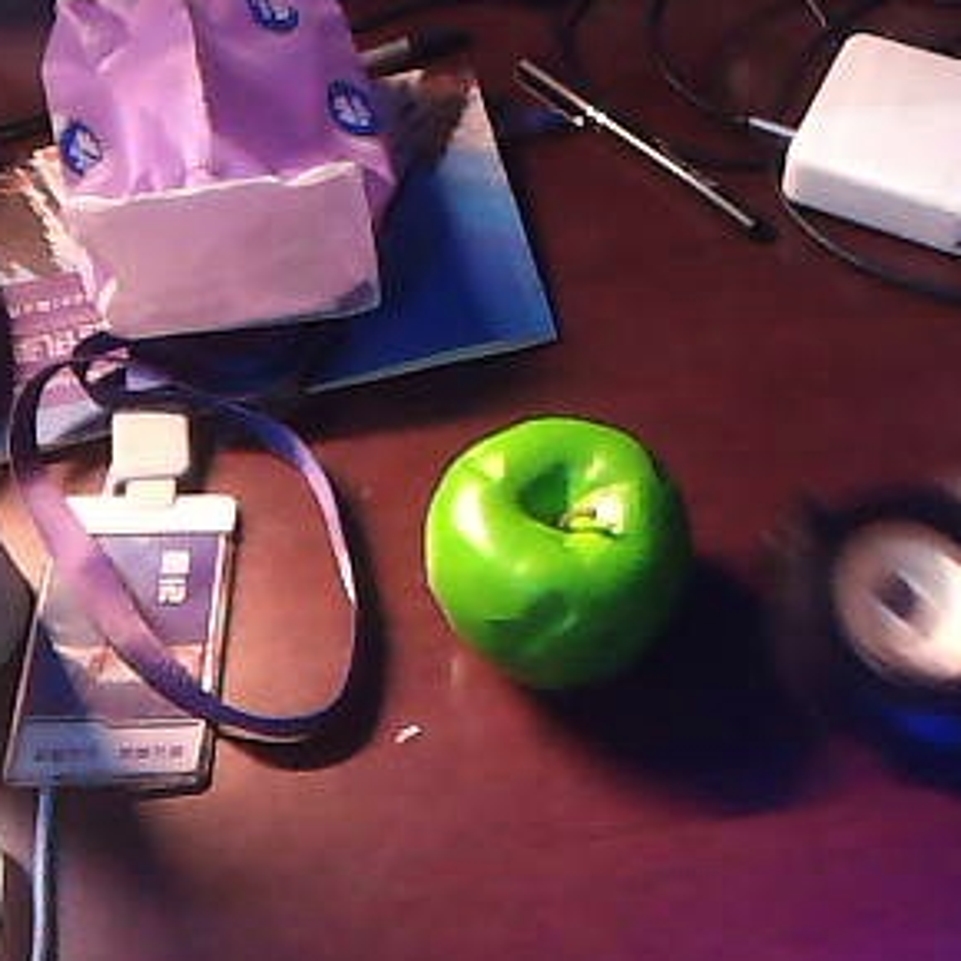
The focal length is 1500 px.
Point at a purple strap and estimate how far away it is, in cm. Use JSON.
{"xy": [87, 574], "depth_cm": 49.9}
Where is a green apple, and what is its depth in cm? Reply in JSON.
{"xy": [551, 525], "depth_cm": 44.3}
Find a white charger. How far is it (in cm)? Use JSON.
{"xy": [906, 137], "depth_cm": 57.9}
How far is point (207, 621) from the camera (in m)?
0.494
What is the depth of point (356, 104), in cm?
56.3
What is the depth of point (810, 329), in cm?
56.5
